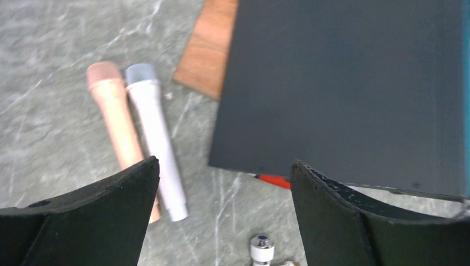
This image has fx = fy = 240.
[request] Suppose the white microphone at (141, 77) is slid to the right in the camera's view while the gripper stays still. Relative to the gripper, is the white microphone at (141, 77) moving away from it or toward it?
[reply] toward it
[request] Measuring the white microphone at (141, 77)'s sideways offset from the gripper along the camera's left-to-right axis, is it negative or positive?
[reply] negative
